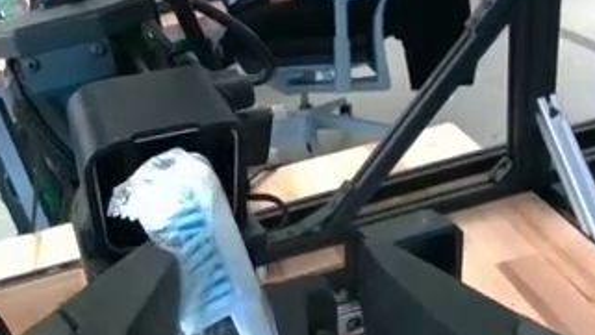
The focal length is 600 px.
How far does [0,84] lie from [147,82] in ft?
4.954

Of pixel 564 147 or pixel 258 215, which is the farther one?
pixel 258 215

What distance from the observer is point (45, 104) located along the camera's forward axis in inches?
8.58

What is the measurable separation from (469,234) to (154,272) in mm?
605

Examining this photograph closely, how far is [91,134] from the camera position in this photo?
0.543 feet

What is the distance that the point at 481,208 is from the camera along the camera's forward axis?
27.15 inches

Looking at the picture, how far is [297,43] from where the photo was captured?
189.6 cm

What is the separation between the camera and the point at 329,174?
781 millimetres

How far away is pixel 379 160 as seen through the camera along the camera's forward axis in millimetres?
633

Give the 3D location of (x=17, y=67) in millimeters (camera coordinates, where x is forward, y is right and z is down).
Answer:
(216, -106, -38)

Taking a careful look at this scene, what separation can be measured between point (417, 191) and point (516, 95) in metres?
0.154

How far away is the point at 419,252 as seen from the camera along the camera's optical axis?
20.4 centimetres

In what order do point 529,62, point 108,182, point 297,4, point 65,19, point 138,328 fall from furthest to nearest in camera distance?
point 297,4 → point 529,62 → point 65,19 → point 108,182 → point 138,328

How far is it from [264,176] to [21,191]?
1.183m

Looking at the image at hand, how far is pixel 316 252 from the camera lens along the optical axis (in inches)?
25.97

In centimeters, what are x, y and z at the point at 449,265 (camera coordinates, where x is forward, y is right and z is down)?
(21.1, 5.0, 3.3)

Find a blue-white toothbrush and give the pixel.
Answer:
(214, 293)

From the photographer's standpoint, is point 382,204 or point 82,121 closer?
point 82,121
